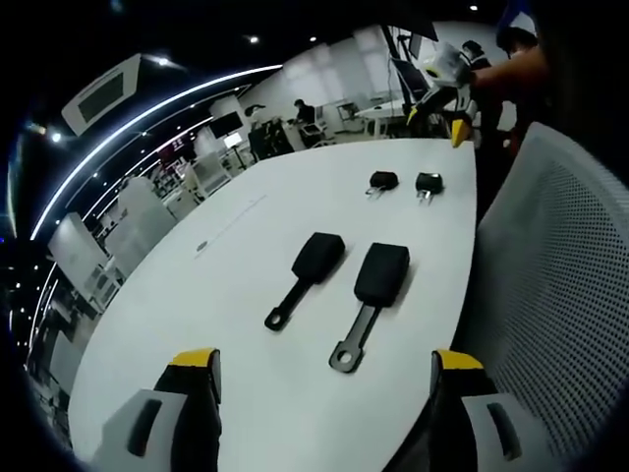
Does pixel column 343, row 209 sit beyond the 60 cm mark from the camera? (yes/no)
no
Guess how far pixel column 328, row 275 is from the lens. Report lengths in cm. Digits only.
28.8
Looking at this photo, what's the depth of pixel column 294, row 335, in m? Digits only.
0.234
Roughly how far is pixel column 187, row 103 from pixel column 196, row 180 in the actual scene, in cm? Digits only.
345.8
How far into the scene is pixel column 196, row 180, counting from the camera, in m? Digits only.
2.335
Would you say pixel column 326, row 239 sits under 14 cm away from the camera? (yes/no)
no
